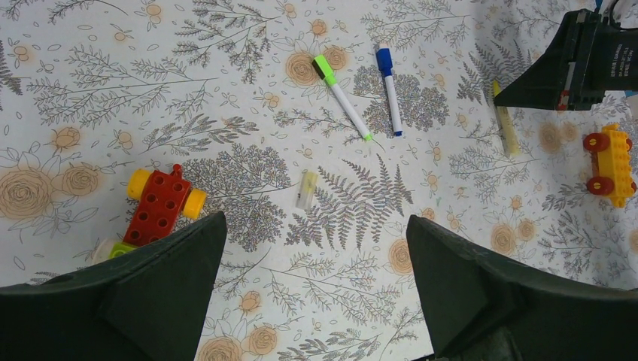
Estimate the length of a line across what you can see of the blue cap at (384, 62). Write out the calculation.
Actual span ≈ 3.3 cm
Edge pixels: (381, 48), (387, 75)
Apparent span = √((387 − 381)² + (75 − 48)²) = 28 px
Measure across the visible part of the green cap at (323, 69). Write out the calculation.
Actual span ≈ 3.4 cm
Edge pixels: (316, 56), (332, 84)
Apparent span = √((332 − 316)² + (84 − 56)²) = 32 px
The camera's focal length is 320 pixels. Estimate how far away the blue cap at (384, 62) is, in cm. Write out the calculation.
Depth = focal length × actual span ÷ apparent span = 320 × 3.3 ÷ 28 = 37.7 cm
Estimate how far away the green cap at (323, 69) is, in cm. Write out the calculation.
Depth = focal length × actual span ÷ apparent span = 320 × 3.4 ÷ 32 = 34.0 cm
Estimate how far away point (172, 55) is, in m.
0.316
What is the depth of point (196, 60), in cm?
32.2
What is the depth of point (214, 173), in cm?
31.5
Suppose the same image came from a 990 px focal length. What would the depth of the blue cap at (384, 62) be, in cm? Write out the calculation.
Depth = focal length × actual span ÷ apparent span = 990 × 3.3 ÷ 28 = 116.7 cm
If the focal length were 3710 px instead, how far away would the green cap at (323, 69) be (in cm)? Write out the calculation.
Depth = focal length × actual span ÷ apparent span = 3710 × 3.4 ÷ 32 = 394.2 cm
